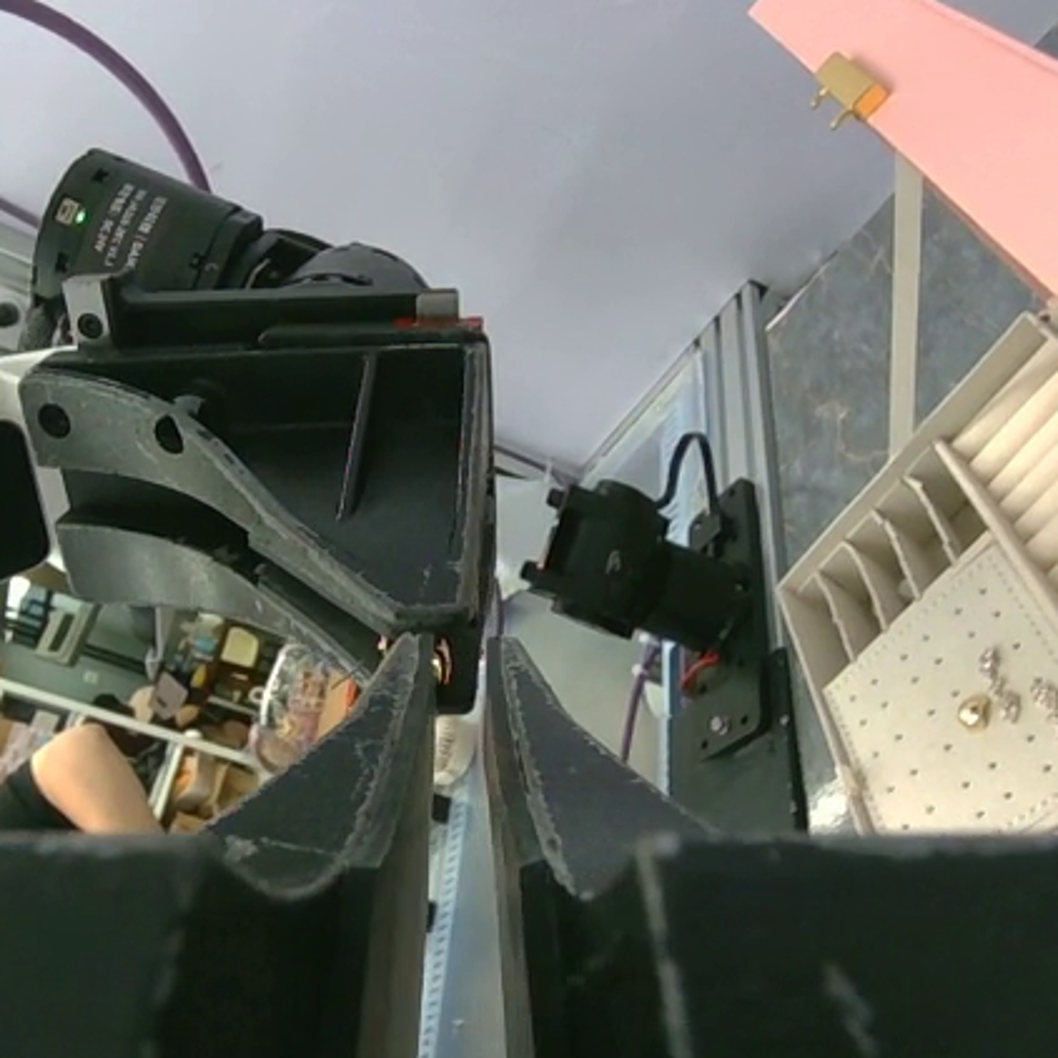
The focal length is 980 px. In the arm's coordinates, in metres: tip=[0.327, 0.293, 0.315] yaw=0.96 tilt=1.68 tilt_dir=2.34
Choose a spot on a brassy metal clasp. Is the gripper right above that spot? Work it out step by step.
Brassy metal clasp: pixel (843, 89)
Going straight down, the gripper lands: right of the image
Offset right in the image ≈ 0.085 m, after correcting for the viewing angle (in raw pixels, the point is left of the landing spot)
Offset up in the image ≈ 0.134 m
Image right, in the arm's axes = (cos(yaw), sin(yaw)) = (cos(0.96), sin(0.96)) = (0.574, 0.819)
Image up, in the arm's axes = (-sin(yaw), cos(yaw)) = (-0.819, 0.574)
Move = offset right * image right + offset up * image up = 0.085 * (0.574, 0.819) + 0.134 * (-0.819, 0.574) = (-0.061, 0.147) m
Goal = tip + move = (0.327, 0.293) + (-0.061, 0.147) = (0.266, 0.440) m
Length of the move = sqrt((-0.061)^2 + 0.147^2) = 0.159 m
Lined up (within 0.02 m)? 0.159 >= 0.02, so no
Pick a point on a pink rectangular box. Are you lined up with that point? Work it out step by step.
Pink rectangular box: pixel (1031, 151)
Going straight down, the gripper lands: right of the image
Offset right in the image ≈ 0.096 m, after correcting for the viewing angle (in raw pixels, the point is left of the landing spot)
Offset up in the image ≈ 0.063 m
Image right, in the arm's axes = (cos(yaw), sin(yaw)) = (cos(0.96), sin(0.96)) = (0.574, 0.819)
Image up, in the arm's axes = (-sin(yaw), cos(yaw)) = (-0.819, 0.574)
Move = offset right * image right + offset up * image up = 0.096 * (0.574, 0.819) + 0.063 * (-0.819, 0.574) = (0.004, 0.115) m
Goal = tip + move = (0.327, 0.293) + (0.004, 0.115) = (0.331, 0.408) m
Length of the move = sqrt(0.004^2 + 0.115^2) = 0.115 m
Lined up (within 0.02 m)? 0.115 >= 0.02, so no
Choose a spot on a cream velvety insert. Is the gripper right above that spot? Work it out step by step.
Cream velvety insert: pixel (931, 640)
Going straight down, the gripper lands: right of the image
Offset right in the image ≈ -0.054 m
Offset up in the image ≈ 0.165 m
Image right, in the arm's axes = (cos(yaw), sin(yaw)) = (cos(0.96), sin(0.96)) = (0.574, 0.819)
Image up, in the arm's axes = (-sin(yaw), cos(yaw)) = (-0.819, 0.574)
Move = offset right * image right + offset up * image up = -0.054 * (0.574, 0.819) + 0.165 * (-0.819, 0.574) = (-0.166, 0.050) m
Goal = tip + move = (0.327, 0.293) + (-0.166, 0.050) = (0.161, 0.343) m
Length of the move = sqrt((-0.166)^2 + 0.050^2) = 0.173 m
Lined up (within 0.02 m)? 0.173 >= 0.02, so no
